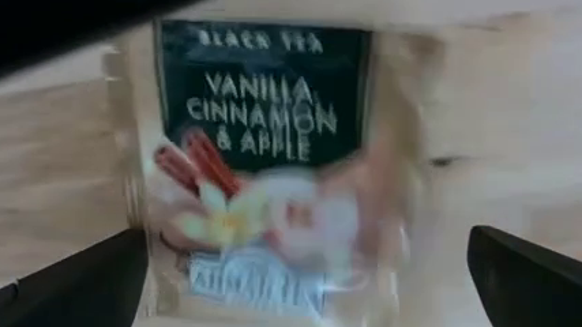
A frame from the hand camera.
which direction should the robot hand go, and how much, to face the pale beige tea sachet at pixel (262, 169) straight on
In cm, please. Digits only. Positive means right and up.
[-1.2, 2.1]
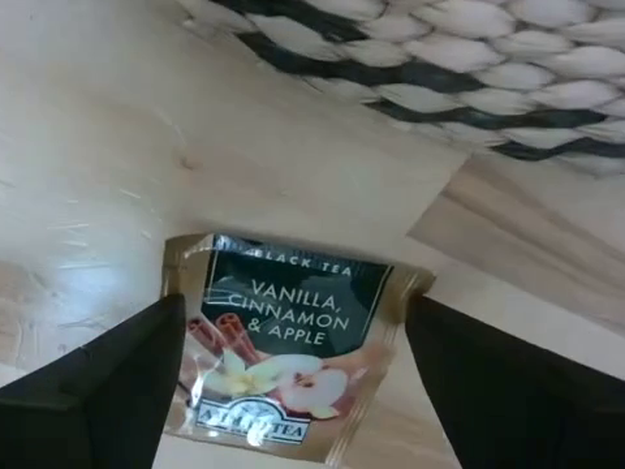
which direction should the robot hand go, and how much, to face the vanilla-cinnamon-apple tea sachet at pixel (288, 341) straight on
In cm, please. Digits only. Count right and up as positive.
[-0.2, -0.8]
